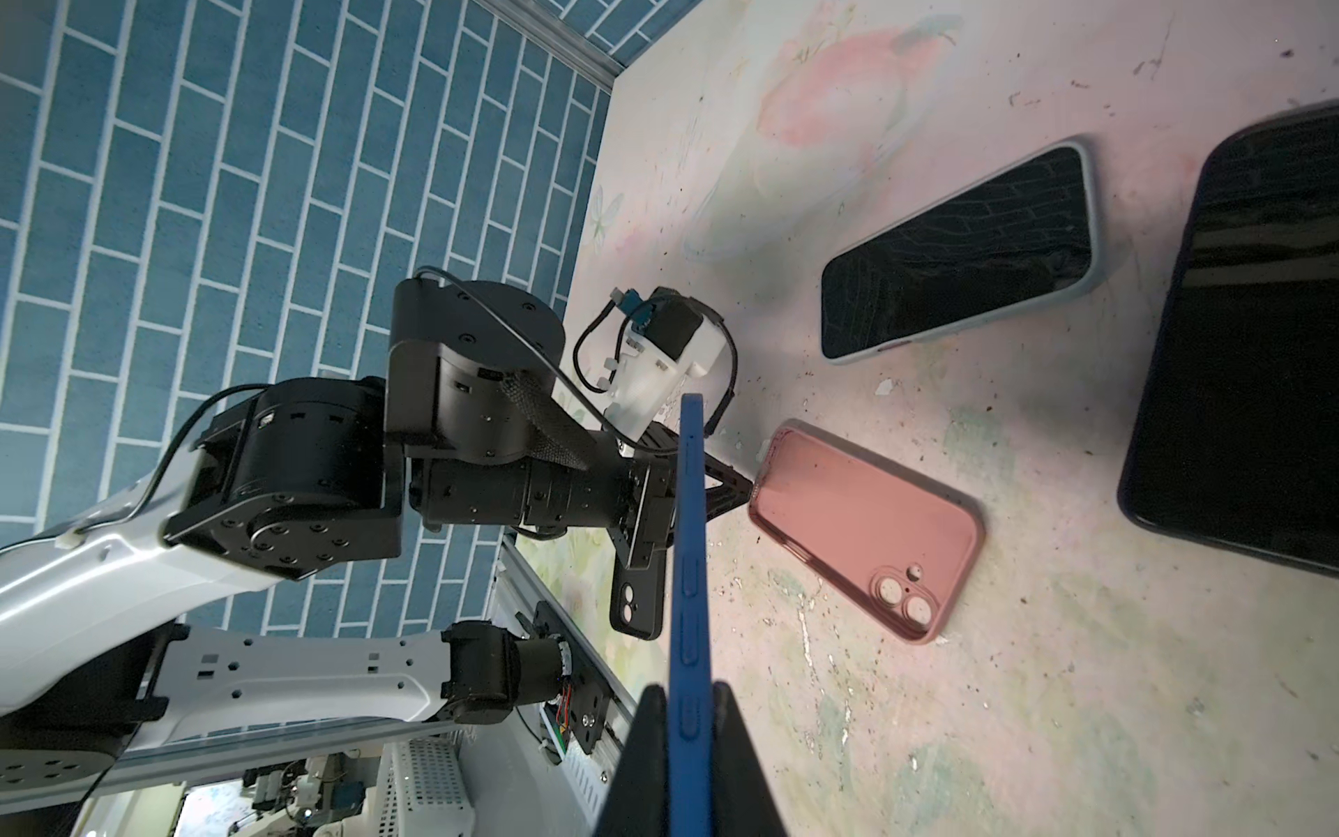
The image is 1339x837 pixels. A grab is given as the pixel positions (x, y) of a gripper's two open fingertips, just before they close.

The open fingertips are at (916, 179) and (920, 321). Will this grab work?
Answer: No

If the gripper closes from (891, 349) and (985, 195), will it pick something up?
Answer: No

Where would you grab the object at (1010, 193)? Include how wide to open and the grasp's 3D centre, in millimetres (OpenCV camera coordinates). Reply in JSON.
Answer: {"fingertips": [[931, 204], [940, 353]], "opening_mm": 90, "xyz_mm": [150, -89, 278]}

